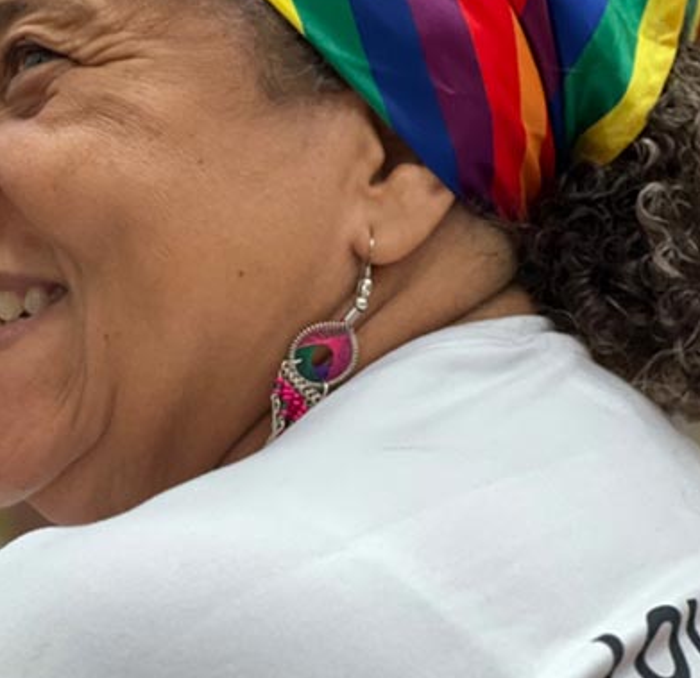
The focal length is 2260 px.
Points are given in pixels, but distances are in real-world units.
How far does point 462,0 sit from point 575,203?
7.0 inches

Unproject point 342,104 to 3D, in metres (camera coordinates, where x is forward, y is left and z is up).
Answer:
(1.46, 0.00, 0.15)

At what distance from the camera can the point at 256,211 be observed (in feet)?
4.69

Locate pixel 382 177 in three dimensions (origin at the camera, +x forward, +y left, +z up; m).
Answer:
(1.48, -0.02, 0.10)

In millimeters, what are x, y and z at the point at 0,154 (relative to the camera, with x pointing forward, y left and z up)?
(1471, 228, 120)

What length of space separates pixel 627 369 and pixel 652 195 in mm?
121

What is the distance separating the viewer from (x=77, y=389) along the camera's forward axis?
1.48 m

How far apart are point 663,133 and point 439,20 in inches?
8.2

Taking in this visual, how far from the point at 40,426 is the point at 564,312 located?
364 millimetres

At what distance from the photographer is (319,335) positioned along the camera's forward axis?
1458 mm

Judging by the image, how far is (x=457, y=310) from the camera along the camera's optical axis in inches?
59.8

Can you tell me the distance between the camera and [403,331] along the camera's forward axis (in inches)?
58.7

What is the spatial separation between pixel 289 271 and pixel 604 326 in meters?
0.24

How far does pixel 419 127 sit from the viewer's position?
4.80ft

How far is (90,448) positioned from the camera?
1505 millimetres

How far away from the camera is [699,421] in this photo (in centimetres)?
162

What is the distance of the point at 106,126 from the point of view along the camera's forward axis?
4.75 ft

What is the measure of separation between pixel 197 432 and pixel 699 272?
360 millimetres
